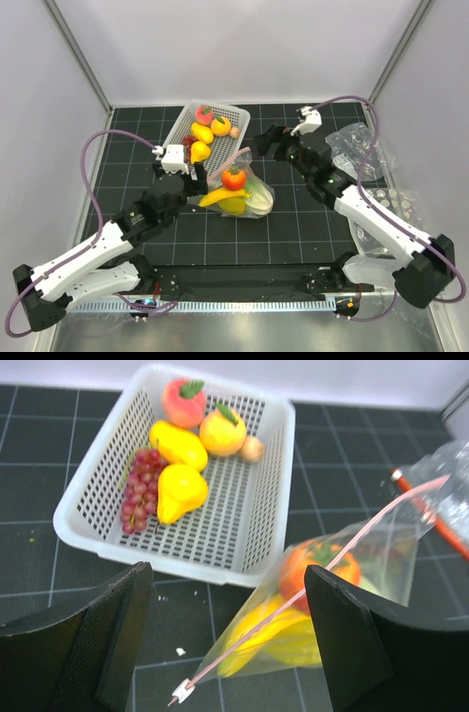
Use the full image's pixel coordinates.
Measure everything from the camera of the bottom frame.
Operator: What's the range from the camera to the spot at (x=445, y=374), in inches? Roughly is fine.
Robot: ~27 in
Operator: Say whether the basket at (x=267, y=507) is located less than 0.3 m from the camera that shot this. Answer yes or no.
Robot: no
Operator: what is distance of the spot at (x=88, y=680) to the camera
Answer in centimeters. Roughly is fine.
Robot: ~9 cm
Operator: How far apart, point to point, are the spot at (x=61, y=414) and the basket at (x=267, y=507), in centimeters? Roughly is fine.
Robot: ~41 cm
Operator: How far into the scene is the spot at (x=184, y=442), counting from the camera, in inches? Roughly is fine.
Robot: ~18 in
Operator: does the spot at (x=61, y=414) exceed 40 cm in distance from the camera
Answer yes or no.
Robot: yes
